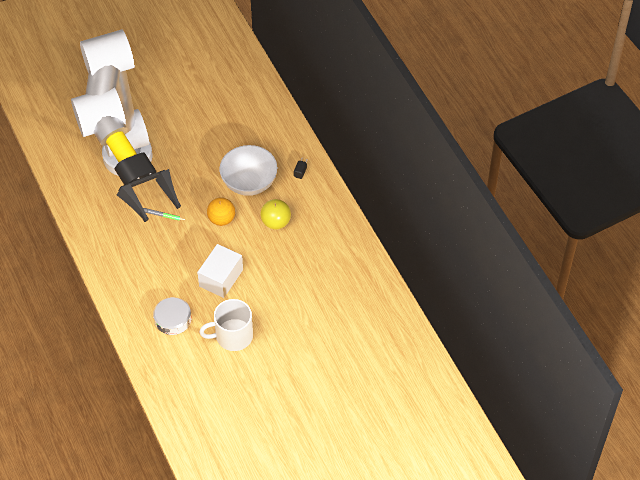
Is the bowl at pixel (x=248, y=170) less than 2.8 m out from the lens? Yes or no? No
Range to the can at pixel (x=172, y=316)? Approximately 3.44 m
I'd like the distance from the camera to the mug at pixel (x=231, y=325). Approximately 3.46 m
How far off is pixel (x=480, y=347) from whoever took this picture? Approximately 3.71 m
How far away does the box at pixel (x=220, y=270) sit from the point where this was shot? Approximately 3.48 m
